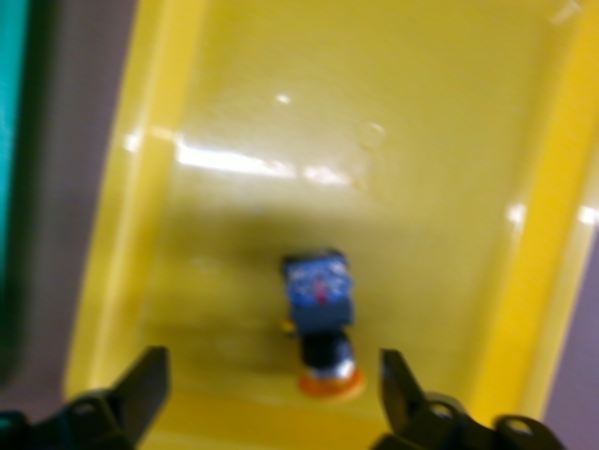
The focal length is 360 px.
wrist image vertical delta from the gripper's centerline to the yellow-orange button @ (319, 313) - up by 10 millimeters
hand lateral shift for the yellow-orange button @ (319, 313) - right by 20 millimeters
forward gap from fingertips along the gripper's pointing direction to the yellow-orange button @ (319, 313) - 31 millimeters
